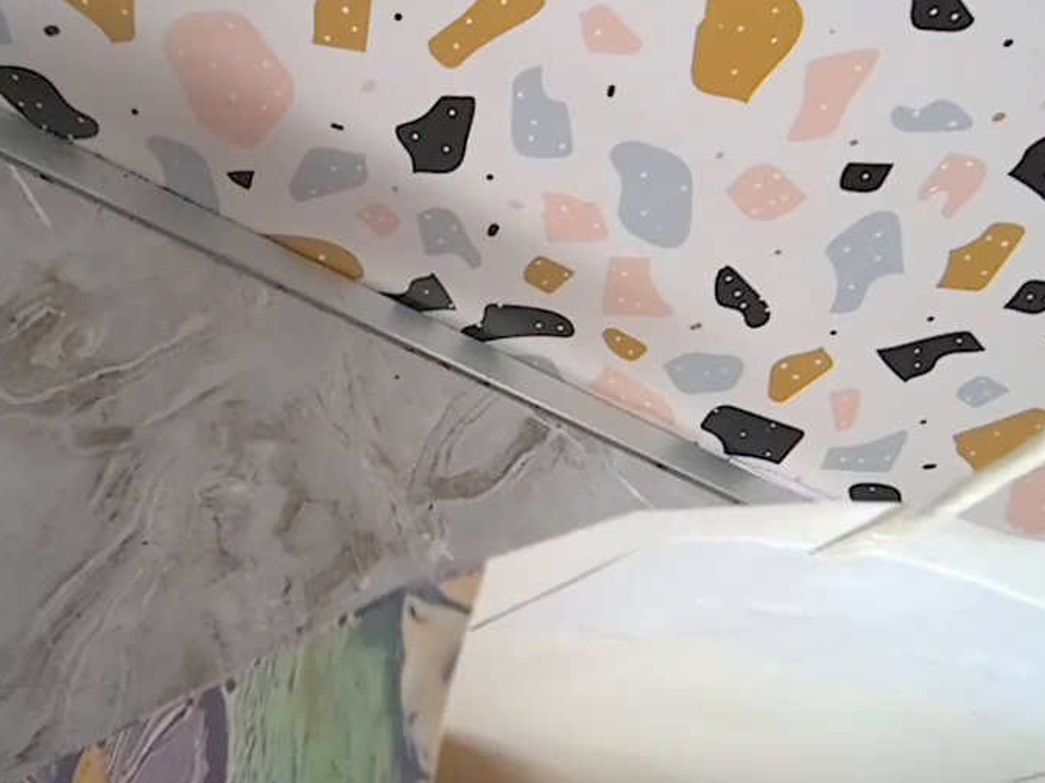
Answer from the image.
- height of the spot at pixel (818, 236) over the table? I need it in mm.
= 121
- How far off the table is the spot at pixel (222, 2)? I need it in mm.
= 85
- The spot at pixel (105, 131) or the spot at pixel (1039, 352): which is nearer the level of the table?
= spot at pixel (105, 131)
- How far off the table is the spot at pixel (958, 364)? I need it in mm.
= 98
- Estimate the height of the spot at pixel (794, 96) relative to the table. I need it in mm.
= 169
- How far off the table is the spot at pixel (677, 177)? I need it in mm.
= 113
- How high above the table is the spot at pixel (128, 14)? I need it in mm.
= 60
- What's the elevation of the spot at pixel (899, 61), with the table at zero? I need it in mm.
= 201
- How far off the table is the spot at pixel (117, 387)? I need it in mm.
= 0
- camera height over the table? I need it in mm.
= 356
